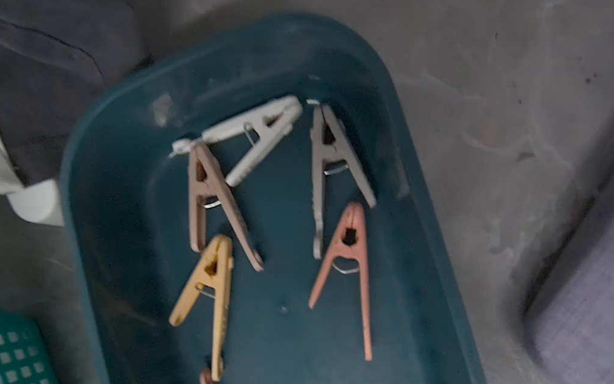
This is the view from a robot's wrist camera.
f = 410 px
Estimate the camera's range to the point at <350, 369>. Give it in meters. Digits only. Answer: 0.224
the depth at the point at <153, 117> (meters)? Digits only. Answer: 0.218
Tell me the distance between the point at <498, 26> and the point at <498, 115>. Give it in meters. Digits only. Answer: 0.044
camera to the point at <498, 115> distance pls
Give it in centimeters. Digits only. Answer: 23.6
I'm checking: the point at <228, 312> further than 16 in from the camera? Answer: No
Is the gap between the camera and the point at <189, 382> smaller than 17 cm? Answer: No
